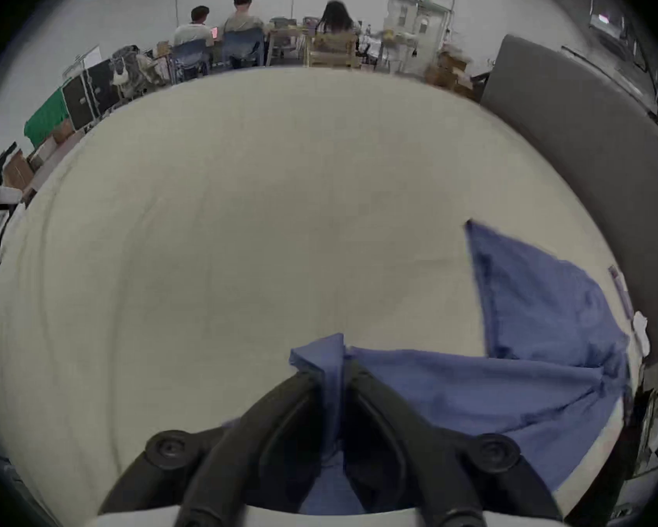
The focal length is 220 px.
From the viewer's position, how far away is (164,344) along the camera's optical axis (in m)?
0.131

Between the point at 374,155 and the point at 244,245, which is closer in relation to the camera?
the point at 244,245

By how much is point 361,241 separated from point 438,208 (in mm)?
115

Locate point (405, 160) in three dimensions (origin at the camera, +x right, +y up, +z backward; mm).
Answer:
(109, 147, -281)

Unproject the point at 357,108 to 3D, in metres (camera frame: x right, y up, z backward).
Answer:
(0.058, 0.320, -0.383)

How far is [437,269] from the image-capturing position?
19.0cm

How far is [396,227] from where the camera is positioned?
0.210 m

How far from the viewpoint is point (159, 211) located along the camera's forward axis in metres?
0.195

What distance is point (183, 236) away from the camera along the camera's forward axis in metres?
0.180

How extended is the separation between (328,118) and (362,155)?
0.135 metres

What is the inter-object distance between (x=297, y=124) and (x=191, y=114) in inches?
10.80

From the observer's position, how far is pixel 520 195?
0.297 m

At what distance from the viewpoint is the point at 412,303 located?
170mm

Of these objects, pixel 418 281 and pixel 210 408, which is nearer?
pixel 210 408

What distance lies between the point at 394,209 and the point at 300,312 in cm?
14.4

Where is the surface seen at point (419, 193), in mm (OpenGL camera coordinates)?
(109, 85, -244)

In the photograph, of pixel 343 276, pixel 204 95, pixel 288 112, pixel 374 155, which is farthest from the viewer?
pixel 204 95

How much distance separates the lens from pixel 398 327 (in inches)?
6.26

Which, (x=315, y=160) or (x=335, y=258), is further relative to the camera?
(x=315, y=160)

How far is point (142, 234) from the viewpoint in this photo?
0.583 ft

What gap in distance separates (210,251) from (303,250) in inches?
3.23

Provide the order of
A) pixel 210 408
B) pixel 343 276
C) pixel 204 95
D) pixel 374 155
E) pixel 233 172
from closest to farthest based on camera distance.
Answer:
pixel 210 408, pixel 343 276, pixel 233 172, pixel 374 155, pixel 204 95

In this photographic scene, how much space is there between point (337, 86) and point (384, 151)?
1.285 feet
